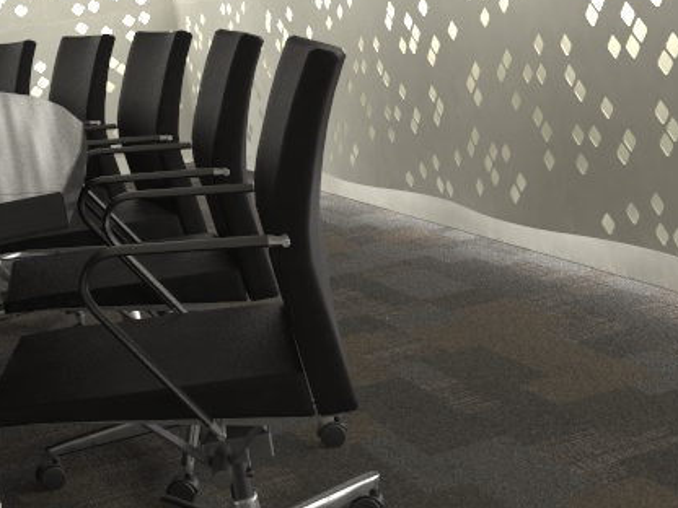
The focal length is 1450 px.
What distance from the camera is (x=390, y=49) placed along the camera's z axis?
4.42 meters

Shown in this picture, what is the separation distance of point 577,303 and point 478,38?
89 cm

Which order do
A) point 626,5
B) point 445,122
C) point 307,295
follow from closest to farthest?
point 307,295
point 626,5
point 445,122

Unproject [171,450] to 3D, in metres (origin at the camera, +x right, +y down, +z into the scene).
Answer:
(-0.32, 0.37, 2.73)

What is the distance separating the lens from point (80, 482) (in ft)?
8.60

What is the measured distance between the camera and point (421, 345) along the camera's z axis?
10.5ft

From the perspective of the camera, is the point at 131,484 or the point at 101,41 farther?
the point at 101,41

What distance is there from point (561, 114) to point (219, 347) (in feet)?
5.96

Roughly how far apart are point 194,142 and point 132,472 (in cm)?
64

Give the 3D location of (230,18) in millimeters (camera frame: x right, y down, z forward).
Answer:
(-449, -972, 6014)

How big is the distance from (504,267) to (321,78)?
2163 mm

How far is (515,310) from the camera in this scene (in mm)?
3364

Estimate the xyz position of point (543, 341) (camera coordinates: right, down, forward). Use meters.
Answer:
(0.44, 0.19, 3.08)

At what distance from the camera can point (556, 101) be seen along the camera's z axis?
3.52 m

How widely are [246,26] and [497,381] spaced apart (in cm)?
325

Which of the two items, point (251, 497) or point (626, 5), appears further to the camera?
point (626, 5)

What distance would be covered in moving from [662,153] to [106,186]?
143cm

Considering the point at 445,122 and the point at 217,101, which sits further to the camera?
the point at 445,122

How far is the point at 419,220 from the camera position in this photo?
464cm

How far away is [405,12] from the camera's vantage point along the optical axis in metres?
4.23

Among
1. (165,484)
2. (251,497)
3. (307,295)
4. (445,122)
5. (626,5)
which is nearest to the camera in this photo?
(307,295)

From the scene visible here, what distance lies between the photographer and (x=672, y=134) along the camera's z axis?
3.21 metres

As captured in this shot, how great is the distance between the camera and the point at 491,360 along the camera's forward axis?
3.00m
